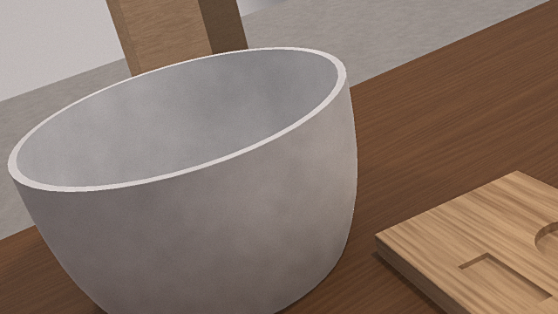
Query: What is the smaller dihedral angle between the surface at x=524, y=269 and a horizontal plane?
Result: approximately 1 degree
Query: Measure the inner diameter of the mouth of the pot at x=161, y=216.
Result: approximately 8 in
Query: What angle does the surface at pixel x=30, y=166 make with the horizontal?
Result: approximately 90 degrees
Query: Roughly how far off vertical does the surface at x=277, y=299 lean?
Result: approximately 22 degrees
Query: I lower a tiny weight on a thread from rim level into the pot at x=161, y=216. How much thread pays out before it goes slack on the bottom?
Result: approximately 4 in
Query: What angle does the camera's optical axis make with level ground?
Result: approximately 24 degrees
